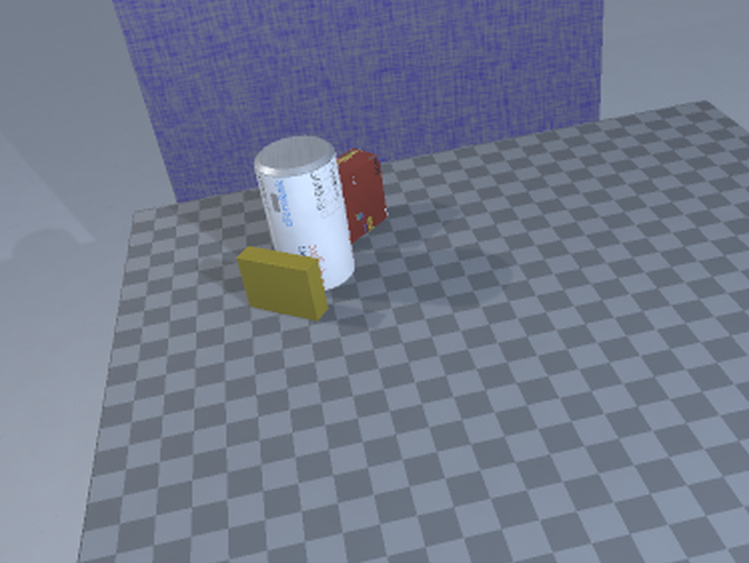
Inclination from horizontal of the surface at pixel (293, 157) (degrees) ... 1
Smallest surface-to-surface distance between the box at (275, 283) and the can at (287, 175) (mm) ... 9
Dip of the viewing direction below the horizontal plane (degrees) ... 35
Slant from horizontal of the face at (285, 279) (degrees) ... 90
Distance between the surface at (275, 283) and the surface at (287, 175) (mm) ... 92
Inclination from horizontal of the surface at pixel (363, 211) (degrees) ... 90
